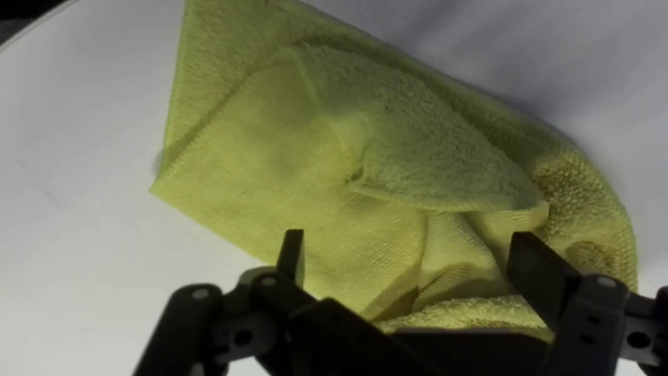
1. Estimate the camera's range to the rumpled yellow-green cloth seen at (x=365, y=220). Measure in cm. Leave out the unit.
19.7
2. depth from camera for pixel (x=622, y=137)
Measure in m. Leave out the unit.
0.171
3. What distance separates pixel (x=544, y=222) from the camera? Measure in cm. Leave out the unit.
18.3
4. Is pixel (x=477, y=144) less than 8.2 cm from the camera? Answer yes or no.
No.
